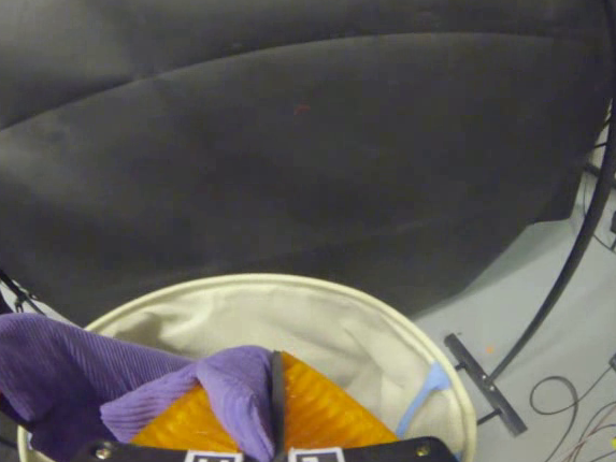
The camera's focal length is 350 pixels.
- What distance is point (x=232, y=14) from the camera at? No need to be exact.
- 33 cm
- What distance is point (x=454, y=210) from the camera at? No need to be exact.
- 58 cm
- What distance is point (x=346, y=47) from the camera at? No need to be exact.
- 38 cm
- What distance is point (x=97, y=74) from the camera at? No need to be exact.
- 33 cm
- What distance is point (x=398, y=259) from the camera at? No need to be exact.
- 63 cm
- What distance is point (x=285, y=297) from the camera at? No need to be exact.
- 32 cm
